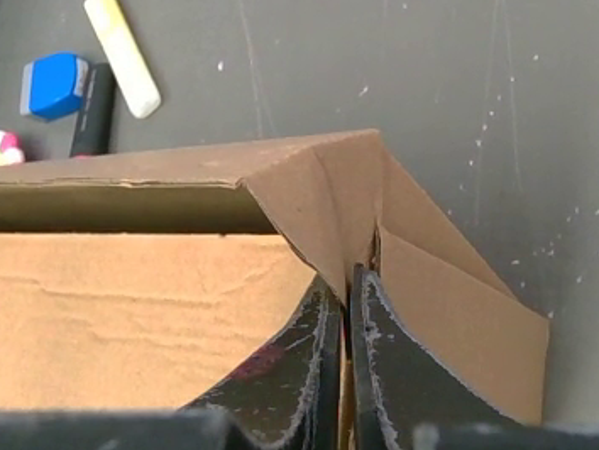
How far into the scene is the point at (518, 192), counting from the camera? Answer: Approximately 31.8 cm.
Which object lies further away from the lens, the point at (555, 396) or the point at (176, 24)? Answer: the point at (176, 24)
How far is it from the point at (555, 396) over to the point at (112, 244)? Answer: Around 20.6 cm, point to point.
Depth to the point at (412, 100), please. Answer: It's roughly 36.1 cm from the lens.
